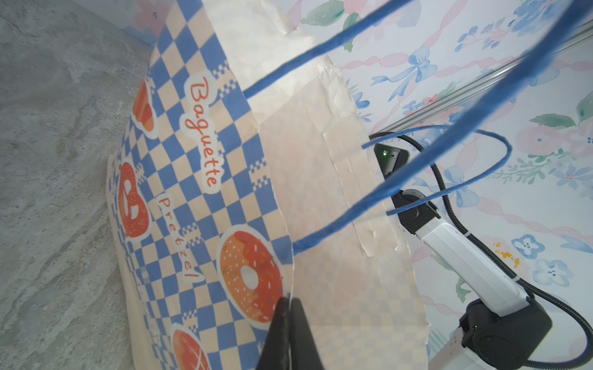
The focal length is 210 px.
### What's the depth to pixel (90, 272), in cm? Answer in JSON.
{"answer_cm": 23.0}

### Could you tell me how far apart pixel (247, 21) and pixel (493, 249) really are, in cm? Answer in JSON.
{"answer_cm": 91.8}

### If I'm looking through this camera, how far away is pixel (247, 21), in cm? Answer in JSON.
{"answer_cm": 13.2}

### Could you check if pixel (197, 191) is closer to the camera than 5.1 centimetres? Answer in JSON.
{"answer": false}

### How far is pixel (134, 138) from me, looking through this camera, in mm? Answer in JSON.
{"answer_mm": 148}

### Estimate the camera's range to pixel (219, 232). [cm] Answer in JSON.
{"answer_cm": 11.3}

